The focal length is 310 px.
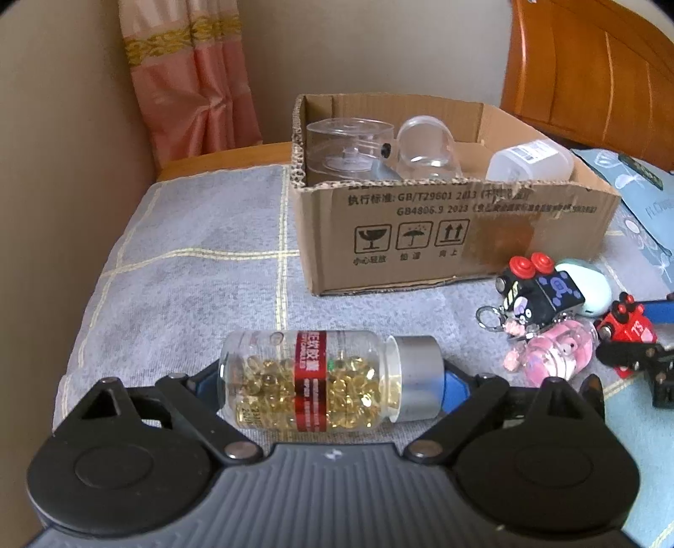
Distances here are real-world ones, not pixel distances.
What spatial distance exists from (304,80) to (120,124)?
19.98 inches

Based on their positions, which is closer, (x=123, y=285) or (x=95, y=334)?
(x=95, y=334)

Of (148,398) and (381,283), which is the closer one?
(148,398)

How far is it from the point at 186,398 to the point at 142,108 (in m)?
0.641

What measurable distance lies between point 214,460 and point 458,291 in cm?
18.0

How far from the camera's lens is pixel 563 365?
130mm

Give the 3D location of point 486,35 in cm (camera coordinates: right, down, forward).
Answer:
(44.1, -71.3, 60.6)

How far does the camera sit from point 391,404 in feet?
0.370

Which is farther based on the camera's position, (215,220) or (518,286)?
(215,220)

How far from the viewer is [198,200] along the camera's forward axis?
0.906 feet

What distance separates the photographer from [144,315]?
18.0 cm

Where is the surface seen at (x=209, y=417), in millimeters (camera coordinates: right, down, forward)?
(-31, 34, 70)

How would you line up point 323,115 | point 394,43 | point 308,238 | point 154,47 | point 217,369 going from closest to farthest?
point 217,369 → point 308,238 → point 323,115 → point 154,47 → point 394,43

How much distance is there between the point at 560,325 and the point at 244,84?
2.342 ft

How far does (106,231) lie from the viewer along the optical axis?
45.2 cm

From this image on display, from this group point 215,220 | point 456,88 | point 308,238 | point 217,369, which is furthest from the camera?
point 456,88

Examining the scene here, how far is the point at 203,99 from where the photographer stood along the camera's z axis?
0.486m

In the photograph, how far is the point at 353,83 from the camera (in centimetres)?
74.5

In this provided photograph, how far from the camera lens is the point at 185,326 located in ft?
0.580

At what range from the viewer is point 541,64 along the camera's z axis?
511mm

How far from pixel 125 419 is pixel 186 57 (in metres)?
0.589

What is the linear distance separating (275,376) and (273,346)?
0.012m

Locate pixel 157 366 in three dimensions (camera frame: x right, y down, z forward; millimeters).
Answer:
(-101, 47, 156)
